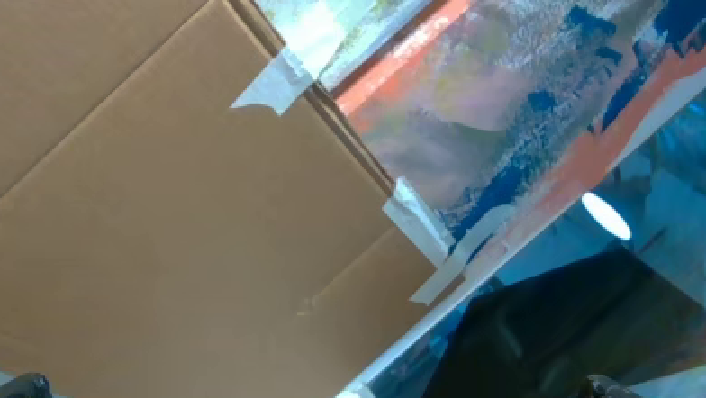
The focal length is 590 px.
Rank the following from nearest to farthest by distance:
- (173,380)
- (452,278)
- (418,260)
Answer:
(173,380) < (418,260) < (452,278)

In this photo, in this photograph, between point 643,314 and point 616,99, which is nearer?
point 616,99

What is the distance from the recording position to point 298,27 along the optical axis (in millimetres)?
513

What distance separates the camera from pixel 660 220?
333.4 centimetres

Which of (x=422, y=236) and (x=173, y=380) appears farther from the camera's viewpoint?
(x=422, y=236)

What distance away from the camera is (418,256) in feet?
2.619

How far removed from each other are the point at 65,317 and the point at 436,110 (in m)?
0.445

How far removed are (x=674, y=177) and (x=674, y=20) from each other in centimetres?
253.4

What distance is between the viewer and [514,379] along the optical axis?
1042 mm

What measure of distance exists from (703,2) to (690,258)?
112.00 inches

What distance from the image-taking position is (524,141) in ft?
2.540

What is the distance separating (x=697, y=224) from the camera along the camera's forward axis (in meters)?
3.049

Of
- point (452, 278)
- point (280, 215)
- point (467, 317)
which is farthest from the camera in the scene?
point (467, 317)

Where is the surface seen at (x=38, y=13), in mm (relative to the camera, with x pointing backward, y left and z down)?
(-392, 220, -130)

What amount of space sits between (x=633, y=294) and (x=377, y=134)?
0.560 m

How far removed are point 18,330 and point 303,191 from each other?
309 mm

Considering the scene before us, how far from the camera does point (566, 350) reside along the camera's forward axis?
1043 mm

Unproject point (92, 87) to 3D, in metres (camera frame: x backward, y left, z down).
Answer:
(-0.441, 0.203, -0.087)

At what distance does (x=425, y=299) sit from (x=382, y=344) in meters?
0.094

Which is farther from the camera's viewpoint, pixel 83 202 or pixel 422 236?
pixel 422 236

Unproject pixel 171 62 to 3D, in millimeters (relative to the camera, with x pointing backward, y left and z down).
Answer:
(-464, 147, -111)

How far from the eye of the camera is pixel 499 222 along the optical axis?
0.852 meters

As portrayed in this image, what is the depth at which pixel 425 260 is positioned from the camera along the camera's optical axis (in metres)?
0.811
